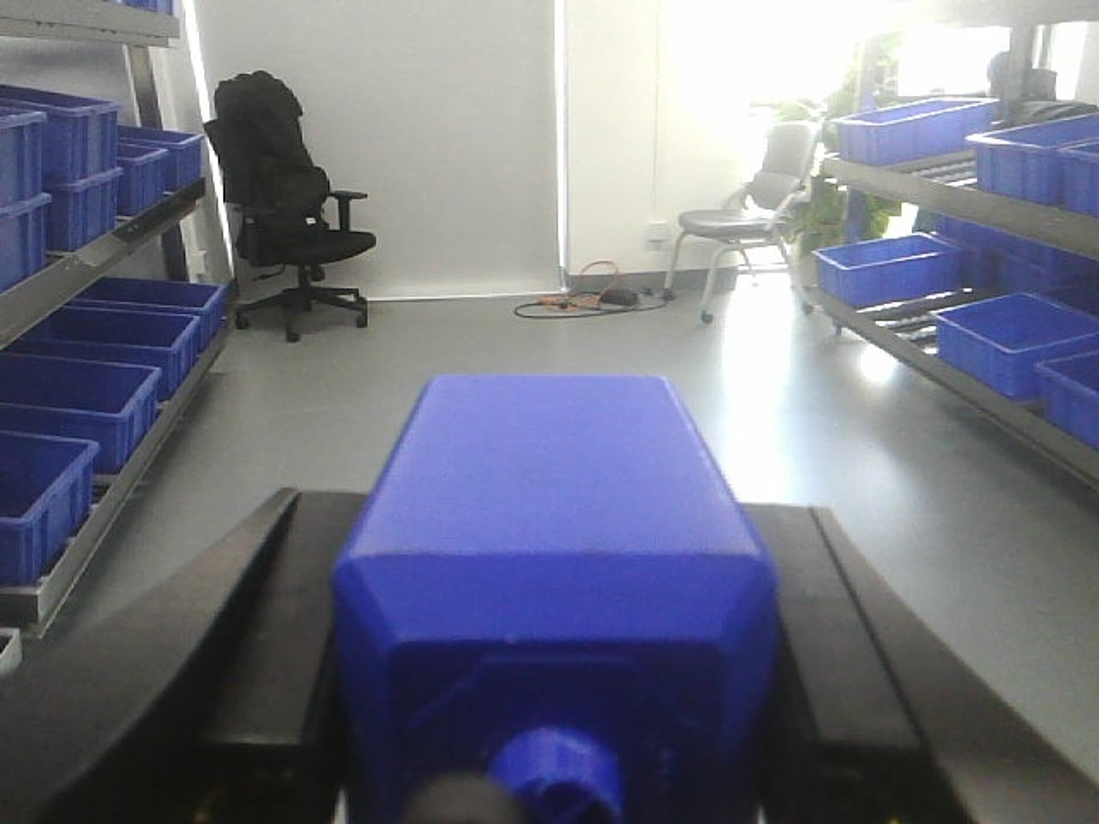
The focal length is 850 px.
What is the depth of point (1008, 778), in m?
0.062
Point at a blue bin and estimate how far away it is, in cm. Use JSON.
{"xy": [555, 574], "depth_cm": 7.5}
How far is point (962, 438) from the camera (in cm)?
254.0
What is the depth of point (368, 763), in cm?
7.7
